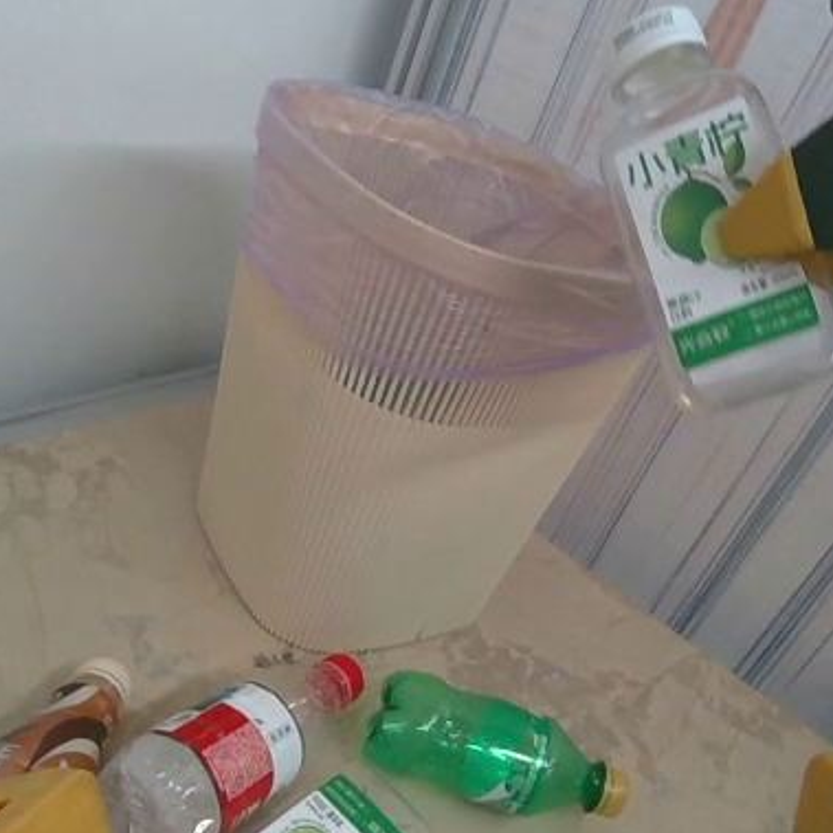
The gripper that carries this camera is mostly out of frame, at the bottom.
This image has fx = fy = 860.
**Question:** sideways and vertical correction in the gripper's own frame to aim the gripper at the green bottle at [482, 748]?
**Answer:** Right by 2.3 cm; down by 28.1 cm

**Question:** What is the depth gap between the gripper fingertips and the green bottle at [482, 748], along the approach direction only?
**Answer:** 30.8 cm

